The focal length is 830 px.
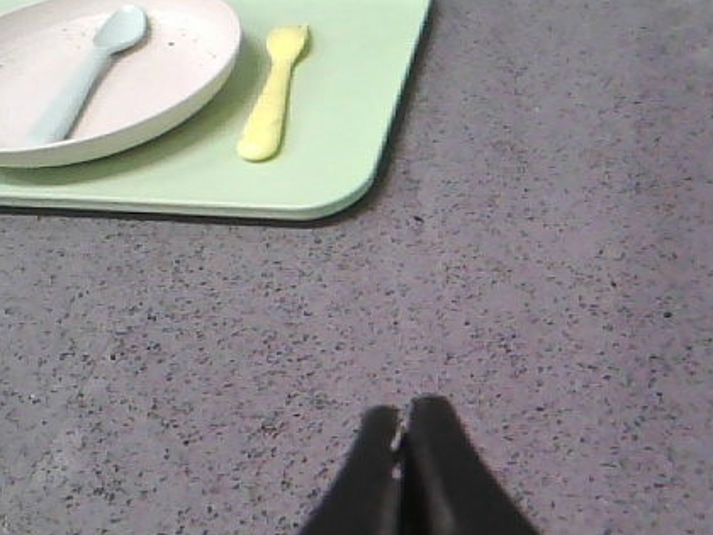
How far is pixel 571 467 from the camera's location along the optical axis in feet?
0.971

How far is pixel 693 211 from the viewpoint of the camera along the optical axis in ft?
1.265

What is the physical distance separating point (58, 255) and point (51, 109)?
120 millimetres

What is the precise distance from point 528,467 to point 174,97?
0.318 m

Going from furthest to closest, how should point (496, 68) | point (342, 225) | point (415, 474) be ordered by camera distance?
1. point (496, 68)
2. point (342, 225)
3. point (415, 474)

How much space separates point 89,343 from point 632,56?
34.6 cm

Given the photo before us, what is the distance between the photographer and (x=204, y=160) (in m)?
0.460

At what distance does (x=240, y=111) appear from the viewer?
0.493 m

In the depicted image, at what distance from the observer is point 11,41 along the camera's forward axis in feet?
1.853

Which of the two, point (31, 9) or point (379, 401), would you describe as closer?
point (379, 401)

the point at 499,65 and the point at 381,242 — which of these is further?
the point at 499,65

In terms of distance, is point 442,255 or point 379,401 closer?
point 379,401

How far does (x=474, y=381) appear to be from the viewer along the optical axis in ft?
1.079

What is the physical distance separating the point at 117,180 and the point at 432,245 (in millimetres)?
178

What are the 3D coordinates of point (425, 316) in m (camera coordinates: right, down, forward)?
(0.029, 0.021, 0.357)

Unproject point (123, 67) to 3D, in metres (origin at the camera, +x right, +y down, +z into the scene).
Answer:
(-0.148, -0.127, 0.537)

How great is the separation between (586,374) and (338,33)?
1.041ft

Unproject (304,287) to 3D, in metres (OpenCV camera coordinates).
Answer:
(-0.023, 0.009, 0.380)

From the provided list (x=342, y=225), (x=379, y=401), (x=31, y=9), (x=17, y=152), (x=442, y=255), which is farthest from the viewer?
(x=31, y=9)

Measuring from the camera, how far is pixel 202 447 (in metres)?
0.323

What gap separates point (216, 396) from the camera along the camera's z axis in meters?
0.340

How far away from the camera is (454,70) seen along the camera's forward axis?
50.5 cm

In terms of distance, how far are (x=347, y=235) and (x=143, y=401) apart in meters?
0.122
